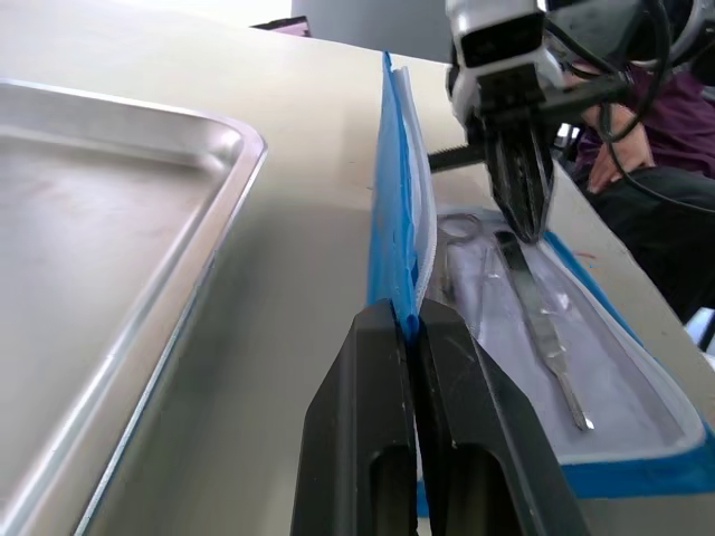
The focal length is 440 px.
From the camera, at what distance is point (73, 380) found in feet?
0.487

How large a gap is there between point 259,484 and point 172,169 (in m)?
0.207

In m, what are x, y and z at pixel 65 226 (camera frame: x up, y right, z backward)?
(0.020, -0.145, -0.213)

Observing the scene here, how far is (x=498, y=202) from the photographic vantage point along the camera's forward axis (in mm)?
240

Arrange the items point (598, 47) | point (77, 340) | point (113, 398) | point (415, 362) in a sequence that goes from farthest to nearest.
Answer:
point (598, 47), point (77, 340), point (113, 398), point (415, 362)

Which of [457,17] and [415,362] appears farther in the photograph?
[457,17]

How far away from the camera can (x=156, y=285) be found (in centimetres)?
18.9

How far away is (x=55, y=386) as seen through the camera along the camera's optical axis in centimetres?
14.5

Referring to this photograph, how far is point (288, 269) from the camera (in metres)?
0.207

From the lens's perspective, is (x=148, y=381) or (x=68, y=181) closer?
(x=148, y=381)

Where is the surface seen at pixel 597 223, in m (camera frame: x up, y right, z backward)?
(0.027, 0.155, -0.286)

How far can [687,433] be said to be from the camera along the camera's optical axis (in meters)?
0.136

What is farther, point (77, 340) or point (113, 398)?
point (77, 340)

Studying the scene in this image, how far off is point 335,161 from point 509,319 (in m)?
0.181

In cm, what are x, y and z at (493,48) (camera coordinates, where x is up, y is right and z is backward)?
(11.1, 6.9, -22.4)

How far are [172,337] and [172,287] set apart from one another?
0.077ft

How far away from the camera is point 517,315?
0.181 metres

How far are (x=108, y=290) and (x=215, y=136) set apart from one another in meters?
0.118

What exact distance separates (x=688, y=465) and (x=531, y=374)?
5.1 centimetres

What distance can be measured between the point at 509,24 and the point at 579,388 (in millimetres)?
173

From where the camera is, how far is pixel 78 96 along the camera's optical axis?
254mm

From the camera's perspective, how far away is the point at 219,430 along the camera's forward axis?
0.138 metres

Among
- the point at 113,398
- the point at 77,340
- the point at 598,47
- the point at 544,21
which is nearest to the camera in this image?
the point at 113,398
